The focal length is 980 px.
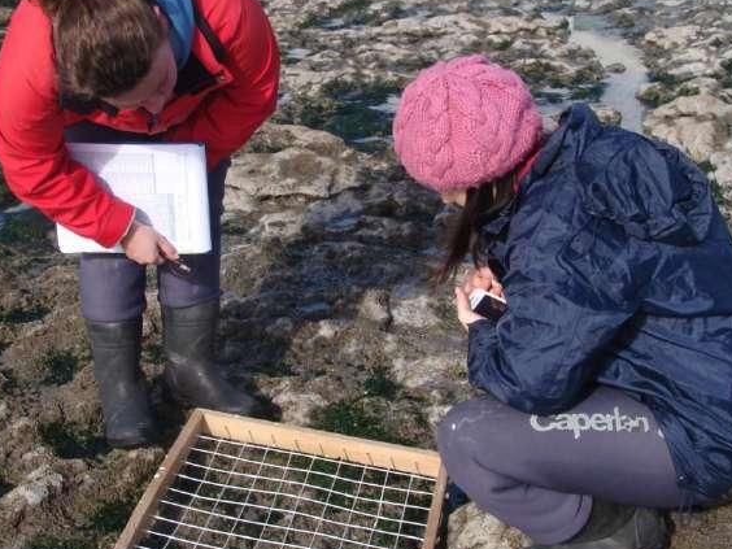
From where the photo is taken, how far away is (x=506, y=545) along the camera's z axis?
10.5ft

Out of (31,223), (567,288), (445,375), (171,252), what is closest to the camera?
(567,288)

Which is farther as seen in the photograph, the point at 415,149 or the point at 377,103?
the point at 377,103

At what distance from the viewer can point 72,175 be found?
3156mm

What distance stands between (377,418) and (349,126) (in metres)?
3.04

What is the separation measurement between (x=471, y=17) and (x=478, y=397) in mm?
5640

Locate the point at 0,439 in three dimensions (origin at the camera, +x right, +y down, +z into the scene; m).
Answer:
(-1.39, 0.63, 3.69)

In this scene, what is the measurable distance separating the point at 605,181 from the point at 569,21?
594 cm

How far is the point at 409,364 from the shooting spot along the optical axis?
4258mm

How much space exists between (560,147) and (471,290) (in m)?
0.56

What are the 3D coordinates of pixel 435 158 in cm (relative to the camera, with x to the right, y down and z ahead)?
(18, -30, 258)

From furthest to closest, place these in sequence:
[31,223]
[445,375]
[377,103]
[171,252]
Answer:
[377,103] > [31,223] > [445,375] > [171,252]

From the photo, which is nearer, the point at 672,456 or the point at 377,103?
the point at 672,456

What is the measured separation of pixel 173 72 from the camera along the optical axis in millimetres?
2796

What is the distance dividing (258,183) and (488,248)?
303cm

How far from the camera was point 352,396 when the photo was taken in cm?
406

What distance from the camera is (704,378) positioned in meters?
2.71

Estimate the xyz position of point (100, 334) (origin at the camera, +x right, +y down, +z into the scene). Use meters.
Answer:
(-0.99, 0.22, 3.62)

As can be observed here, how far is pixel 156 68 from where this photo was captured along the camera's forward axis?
2.67 metres

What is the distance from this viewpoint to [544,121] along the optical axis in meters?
2.78

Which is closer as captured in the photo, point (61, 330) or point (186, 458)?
point (186, 458)

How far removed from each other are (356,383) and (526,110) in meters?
1.83

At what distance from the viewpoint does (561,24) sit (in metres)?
7.96
